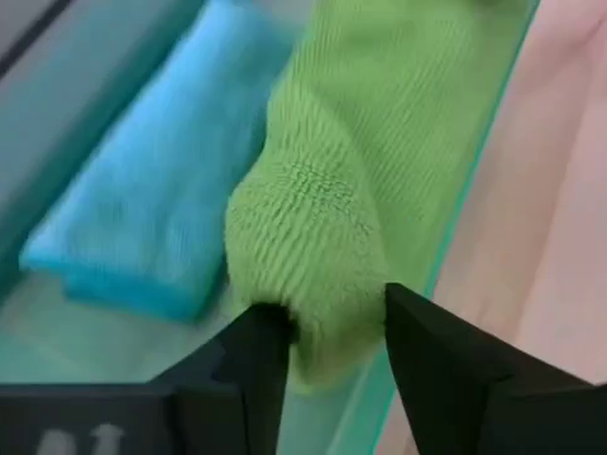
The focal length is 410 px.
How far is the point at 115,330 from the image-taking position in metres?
0.186

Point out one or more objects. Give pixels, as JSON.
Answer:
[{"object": "rolled lime-green towel", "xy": [354, 151]}]

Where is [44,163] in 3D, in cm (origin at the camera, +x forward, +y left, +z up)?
(17.5, 11.3, 2.8)

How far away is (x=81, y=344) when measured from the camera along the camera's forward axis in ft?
0.604

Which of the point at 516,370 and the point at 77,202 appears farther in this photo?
the point at 77,202

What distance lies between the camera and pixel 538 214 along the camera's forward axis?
19.2cm

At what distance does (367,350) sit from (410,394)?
0.024 m

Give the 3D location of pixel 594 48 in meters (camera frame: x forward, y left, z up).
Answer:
(0.228, -0.161, 0.099)

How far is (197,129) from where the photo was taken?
0.172 m

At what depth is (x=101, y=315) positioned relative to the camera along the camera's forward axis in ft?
0.619

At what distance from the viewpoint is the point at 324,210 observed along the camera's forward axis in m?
0.103

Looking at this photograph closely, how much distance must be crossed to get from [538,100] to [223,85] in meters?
0.164

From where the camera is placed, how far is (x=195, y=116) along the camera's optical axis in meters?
0.172

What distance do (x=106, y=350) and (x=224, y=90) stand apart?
0.421ft

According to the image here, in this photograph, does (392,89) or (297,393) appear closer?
(392,89)

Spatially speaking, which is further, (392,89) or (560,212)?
(560,212)

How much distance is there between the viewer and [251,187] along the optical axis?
0.108m

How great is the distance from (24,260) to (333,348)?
120 mm
